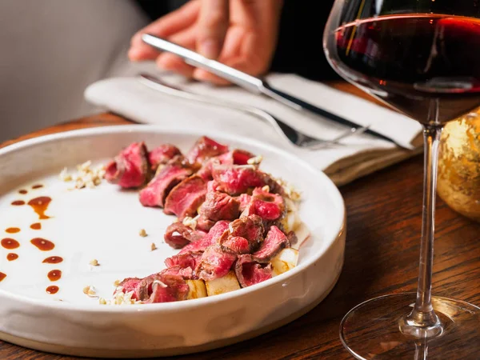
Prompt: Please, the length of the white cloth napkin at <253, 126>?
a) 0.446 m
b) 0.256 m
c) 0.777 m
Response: b)

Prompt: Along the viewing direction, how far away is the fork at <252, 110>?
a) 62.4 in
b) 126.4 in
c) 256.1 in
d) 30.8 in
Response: d)

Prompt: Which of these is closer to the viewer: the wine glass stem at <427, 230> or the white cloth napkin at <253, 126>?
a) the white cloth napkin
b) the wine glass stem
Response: b)

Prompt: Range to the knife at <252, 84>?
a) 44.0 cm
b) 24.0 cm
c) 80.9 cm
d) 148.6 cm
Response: c)

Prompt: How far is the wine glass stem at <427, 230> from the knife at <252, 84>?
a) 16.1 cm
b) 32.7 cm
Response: b)

